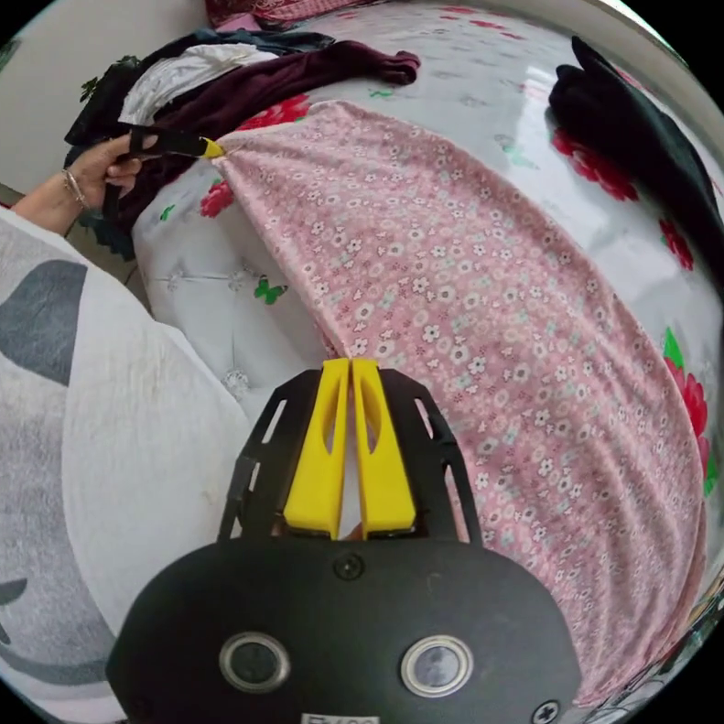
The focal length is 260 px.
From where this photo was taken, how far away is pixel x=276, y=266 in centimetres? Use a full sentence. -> Seen from the camera, pixel x=276, y=266 lies at a depth of 26.7 cm.
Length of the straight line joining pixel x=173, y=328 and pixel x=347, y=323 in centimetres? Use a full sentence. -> The 3D distance between pixel x=173, y=328 and pixel x=347, y=323 comes to 24.3 cm.
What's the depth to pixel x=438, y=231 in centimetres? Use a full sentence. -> The distance between the lens and pixel x=438, y=231 is 22.8 cm.
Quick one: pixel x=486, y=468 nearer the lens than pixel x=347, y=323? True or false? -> True
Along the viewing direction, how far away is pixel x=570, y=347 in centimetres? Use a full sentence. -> Pixel x=570, y=347 appears at a camera distance of 17.9 cm.
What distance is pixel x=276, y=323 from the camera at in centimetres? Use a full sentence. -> The photo places pixel x=276, y=323 at a depth of 25.1 cm.
